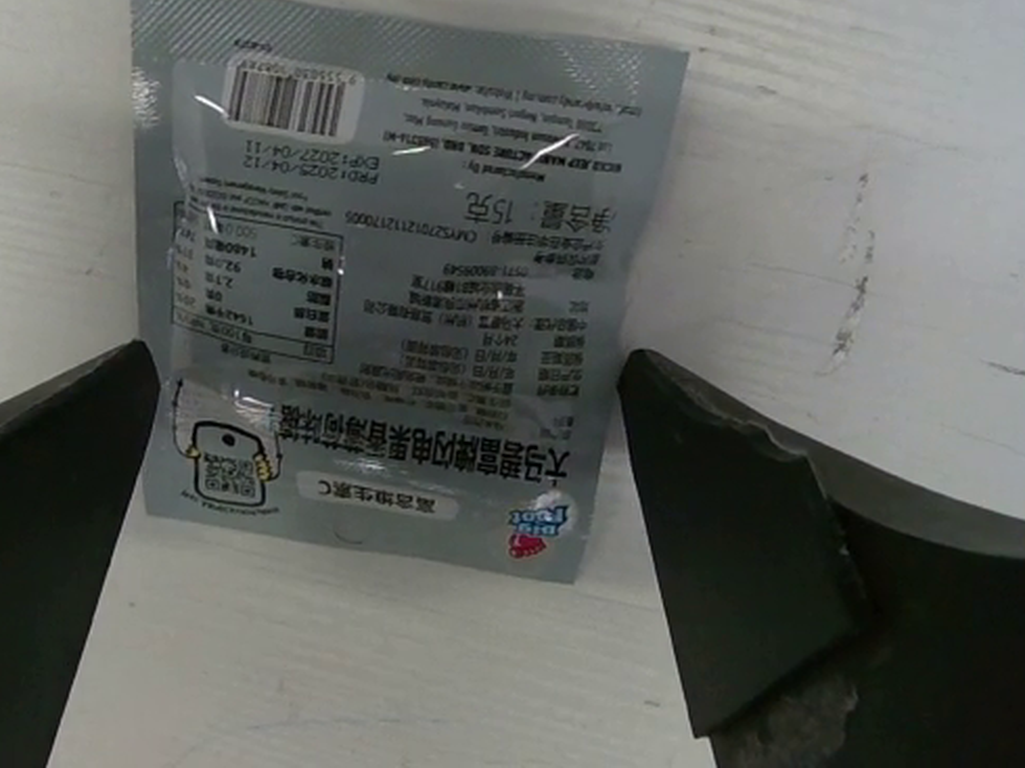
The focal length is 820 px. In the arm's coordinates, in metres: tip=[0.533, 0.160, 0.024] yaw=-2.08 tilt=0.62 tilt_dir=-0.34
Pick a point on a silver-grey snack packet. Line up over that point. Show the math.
Silver-grey snack packet: at (394, 208)
Where the gripper would land: (386, 369)
Error right in the picture: about 0.001 m
Error up in the picture: about 0.031 m
Picture right, in the arm's axes = (cos(yaw), sin(yaw)) = (cos(-2.08), sin(-2.08)) = (-0.487, -0.873)
Picture up, in the arm's axes = (-sin(yaw), cos(yaw)) = (0.873, -0.487)
Move = error right * picture right + error up * picture up = 0.001 * (-0.487, -0.873) + 0.031 * (0.873, -0.487) = (0.027, -0.016) m
New position = tip + move = (0.533, 0.160) + (0.027, -0.016) = (0.560, 0.144) m
Distance to move = sqrt(0.027^2 + (-0.016)^2) = 0.031 m
Lined up before moving (within 0.02 m)? 0.031 >= 0.02, so no
